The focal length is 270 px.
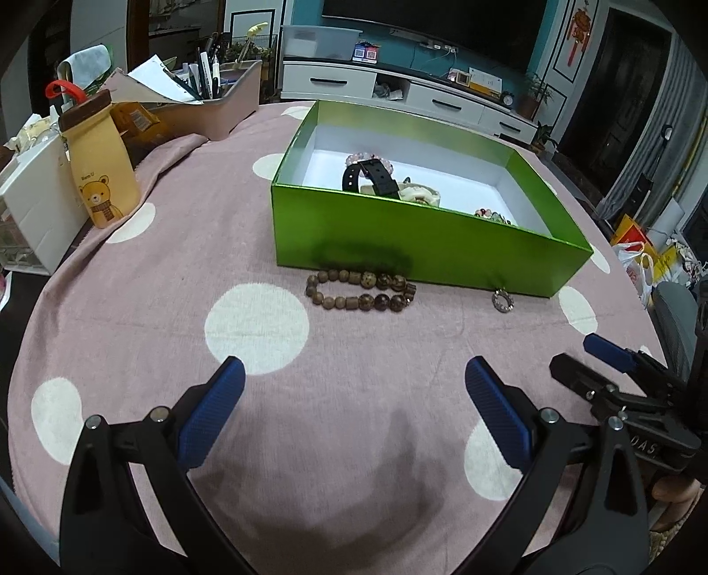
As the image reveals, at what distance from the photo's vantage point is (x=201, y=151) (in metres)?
0.302

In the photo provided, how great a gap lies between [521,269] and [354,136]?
24.9 centimetres

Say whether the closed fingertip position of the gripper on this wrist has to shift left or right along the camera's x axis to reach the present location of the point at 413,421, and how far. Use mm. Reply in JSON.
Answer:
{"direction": "right", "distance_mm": 37}

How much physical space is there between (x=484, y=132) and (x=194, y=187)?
7.177 feet

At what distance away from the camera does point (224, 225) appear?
0.731 feet

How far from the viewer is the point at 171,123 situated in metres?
0.275

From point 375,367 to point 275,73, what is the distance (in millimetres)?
1937

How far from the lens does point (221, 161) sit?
289 mm

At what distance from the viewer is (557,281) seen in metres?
0.211

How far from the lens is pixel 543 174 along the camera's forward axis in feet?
1.609

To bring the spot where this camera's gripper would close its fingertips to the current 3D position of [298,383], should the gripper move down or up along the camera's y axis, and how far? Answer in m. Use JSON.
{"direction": "down", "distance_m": 0.027}

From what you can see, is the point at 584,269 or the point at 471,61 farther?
the point at 471,61

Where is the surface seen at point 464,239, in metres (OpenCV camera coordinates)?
(0.076, -0.029, 0.176)

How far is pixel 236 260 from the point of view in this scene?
202 millimetres

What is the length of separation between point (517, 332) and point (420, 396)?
0.112 meters

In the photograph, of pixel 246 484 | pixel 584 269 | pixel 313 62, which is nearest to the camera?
pixel 246 484

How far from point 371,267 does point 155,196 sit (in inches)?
9.95

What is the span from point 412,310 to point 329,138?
244 mm

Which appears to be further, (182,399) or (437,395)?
(437,395)

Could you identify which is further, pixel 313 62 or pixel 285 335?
pixel 313 62

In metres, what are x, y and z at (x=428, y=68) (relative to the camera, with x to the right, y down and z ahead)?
(0.577, -1.640, 1.570)

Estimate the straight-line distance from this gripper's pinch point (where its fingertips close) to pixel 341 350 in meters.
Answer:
0.044

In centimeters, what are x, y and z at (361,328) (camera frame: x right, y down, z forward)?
(0.5, 3.3, 18.4)

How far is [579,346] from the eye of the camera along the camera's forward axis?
0.202 m

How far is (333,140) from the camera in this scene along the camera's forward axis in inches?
12.39

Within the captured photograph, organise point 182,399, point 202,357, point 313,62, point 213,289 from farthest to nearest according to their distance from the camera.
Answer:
point 313,62 > point 213,289 > point 202,357 > point 182,399

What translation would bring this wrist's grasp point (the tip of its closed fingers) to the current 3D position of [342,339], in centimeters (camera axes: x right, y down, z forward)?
(-0.7, 0.4, 4.6)
